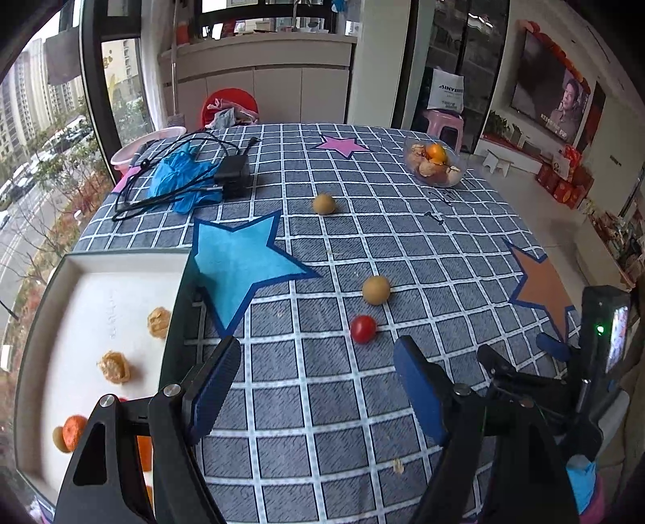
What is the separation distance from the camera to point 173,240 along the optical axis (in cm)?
26.3

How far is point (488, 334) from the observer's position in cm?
20.7

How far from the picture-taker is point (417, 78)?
3.490 feet

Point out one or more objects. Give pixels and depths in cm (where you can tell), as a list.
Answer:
- white tray (92, 289)
- tan round fruit (375, 289): 21.4 cm
- red cherry tomato (363, 329): 19.3 cm

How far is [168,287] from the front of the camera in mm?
218

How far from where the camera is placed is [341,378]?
0.182m

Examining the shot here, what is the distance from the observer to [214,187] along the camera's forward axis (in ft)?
0.937

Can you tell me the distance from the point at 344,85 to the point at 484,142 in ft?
4.994

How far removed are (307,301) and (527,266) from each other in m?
0.331

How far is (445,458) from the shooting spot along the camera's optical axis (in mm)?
44

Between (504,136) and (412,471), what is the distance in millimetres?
3016

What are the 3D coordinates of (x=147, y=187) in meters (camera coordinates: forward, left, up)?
(0.331, 0.287, 0.149)

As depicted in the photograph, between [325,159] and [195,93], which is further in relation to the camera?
[195,93]

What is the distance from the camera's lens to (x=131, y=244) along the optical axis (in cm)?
25.6

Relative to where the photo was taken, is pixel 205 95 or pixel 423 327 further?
pixel 205 95

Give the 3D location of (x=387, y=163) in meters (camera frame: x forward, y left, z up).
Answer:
(0.409, -0.130, 0.205)

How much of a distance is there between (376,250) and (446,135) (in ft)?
5.644

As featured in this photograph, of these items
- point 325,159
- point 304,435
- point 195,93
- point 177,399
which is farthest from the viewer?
point 195,93
